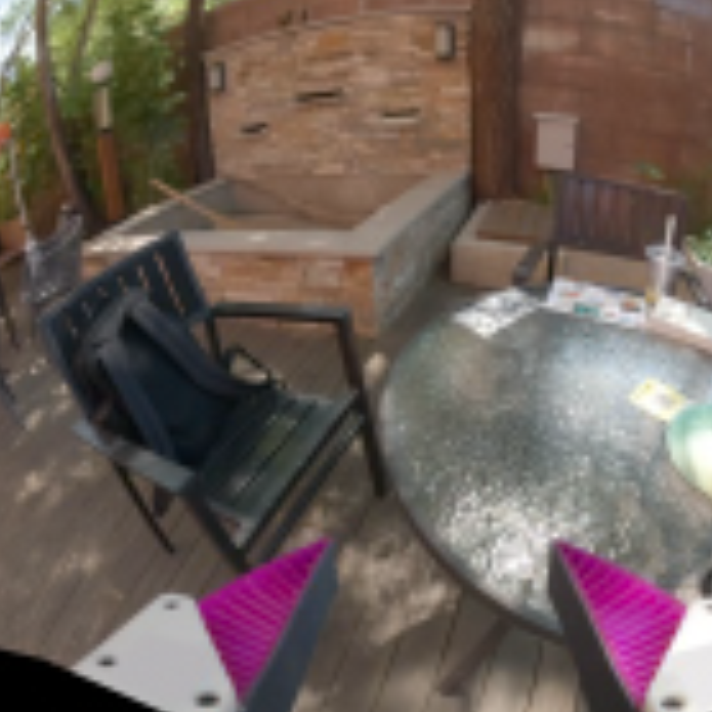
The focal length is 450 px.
The spot at (x=504, y=535) sits 17.0 inches from the camera.
Of the spot at (x=361, y=115) and the spot at (x=709, y=468), nearest the camera position is the spot at (x=709, y=468).
The distance between the lens and the spot at (x=181, y=683) is 2.6 inches.
Measured from the camera, the closer of the spot at (x=683, y=468) and the spot at (x=315, y=376) is the spot at (x=683, y=468).
The distance between the lens and the spot at (x=576, y=243) is 55.5 inches.
A straight line from the spot at (x=361, y=115) to the spot at (x=315, y=376) would be 98.9 inches long.
